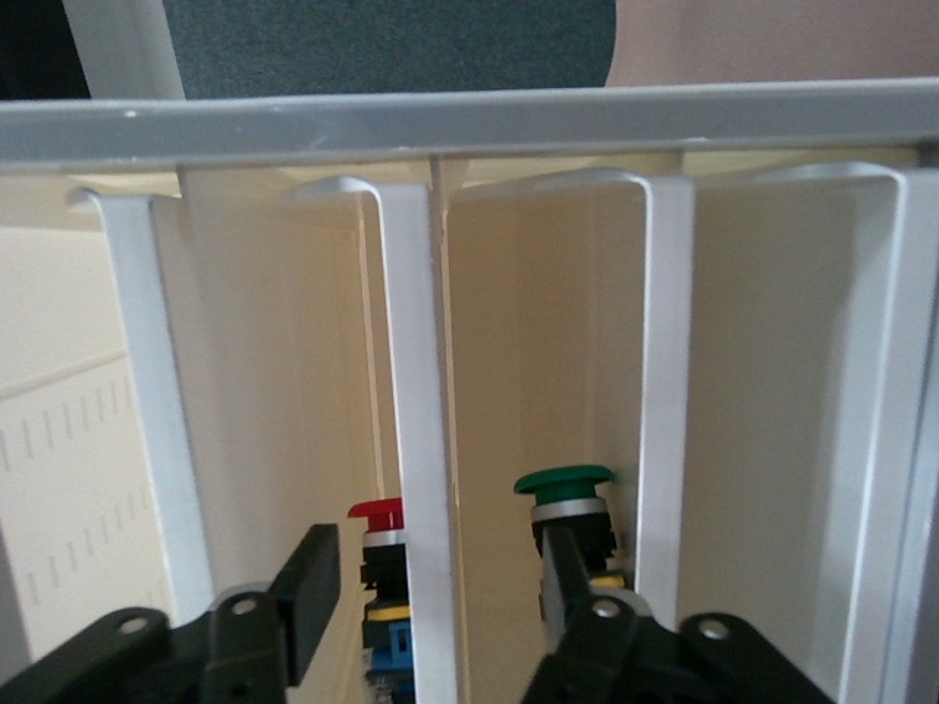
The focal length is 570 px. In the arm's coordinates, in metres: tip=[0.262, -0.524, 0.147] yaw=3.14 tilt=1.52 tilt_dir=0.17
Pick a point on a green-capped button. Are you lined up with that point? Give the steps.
Green-capped button: at (562, 483)
Where the gripper would land, going straight down: (649, 562)
Error right in the picture ≈ -0.044 m
Error up in the picture ≈ 0.004 m
Picture right, in the arm's axes = (cos(yaw), sin(yaw)) = (cos(3.14), sin(3.14)) = (-1.000, 0.002)
Picture up, in the arm's axes = (-sin(yaw), cos(yaw)) = (-0.002, -1.000)
Move = error right × picture right + error up × picture up = -0.044 × (-1.000, 0.002) + 0.004 × (-0.002, -1.000) = (0.044, -0.004) m
Target = tip + move = (0.262, -0.524) + (0.044, -0.004) = (0.306, -0.528) m
Length of the move = √(0.044² + (-0.004)²) = 0.044 m
Lined up (within 0.02 m)? 0.044 ≥ 0.02, so no
